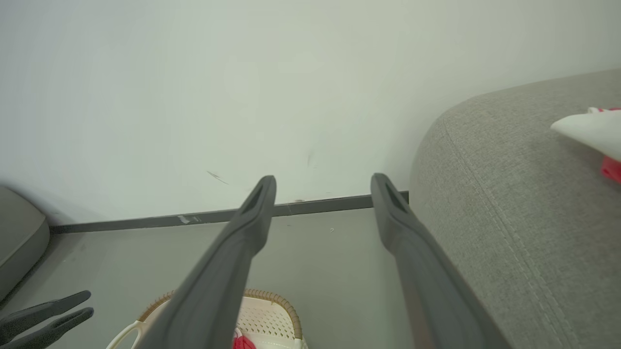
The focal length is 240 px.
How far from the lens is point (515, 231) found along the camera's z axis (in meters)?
0.17

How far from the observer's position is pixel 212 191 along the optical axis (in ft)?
2.17

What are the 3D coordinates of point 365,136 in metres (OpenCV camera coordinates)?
(0.113, -0.074, 0.499)

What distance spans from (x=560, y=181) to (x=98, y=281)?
1.01m

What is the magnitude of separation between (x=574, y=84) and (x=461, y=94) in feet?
0.59

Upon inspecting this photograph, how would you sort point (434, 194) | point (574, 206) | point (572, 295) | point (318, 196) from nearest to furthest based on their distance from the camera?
point (572, 295) < point (574, 206) < point (434, 194) < point (318, 196)

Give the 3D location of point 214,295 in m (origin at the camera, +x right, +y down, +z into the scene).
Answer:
(-0.024, 0.031, 0.060)

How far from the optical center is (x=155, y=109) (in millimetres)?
503

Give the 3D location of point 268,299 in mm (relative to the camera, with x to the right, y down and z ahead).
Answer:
(-65, 196, 365)

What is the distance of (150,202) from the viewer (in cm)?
72.3

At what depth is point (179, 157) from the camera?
58.9 cm

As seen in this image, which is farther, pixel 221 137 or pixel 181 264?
pixel 181 264

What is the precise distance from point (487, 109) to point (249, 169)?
482mm

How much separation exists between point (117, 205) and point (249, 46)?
0.70 metres

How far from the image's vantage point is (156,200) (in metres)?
0.71

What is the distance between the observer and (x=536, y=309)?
13.9 cm

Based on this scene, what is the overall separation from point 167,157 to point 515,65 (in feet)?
2.40

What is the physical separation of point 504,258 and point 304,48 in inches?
15.06

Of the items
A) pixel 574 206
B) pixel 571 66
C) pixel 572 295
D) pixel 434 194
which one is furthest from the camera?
pixel 571 66

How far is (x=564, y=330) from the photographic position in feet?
0.40

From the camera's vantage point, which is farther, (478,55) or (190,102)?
(190,102)

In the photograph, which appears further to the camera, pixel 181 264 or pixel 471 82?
pixel 181 264

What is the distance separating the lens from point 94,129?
1.818 feet
